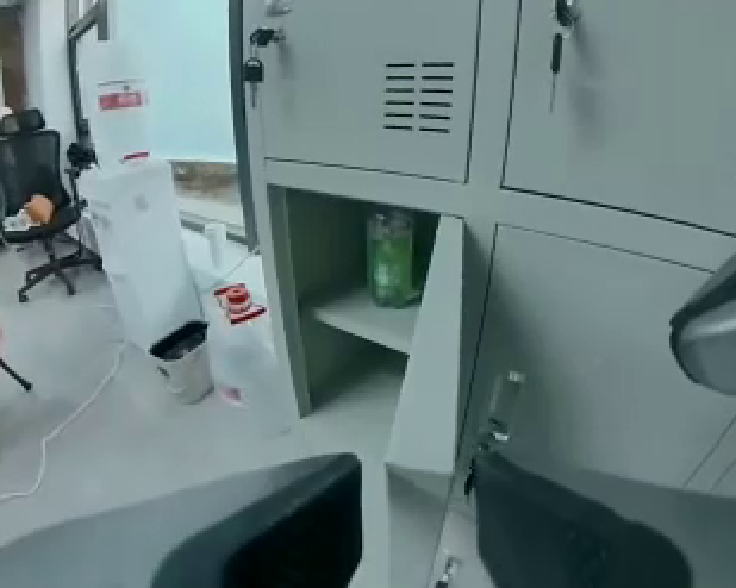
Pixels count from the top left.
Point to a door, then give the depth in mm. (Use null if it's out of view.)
(427, 363), 131 mm
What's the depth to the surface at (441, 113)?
274 mm.
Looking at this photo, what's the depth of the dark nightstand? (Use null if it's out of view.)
null
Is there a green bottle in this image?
Yes.
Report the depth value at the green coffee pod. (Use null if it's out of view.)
null
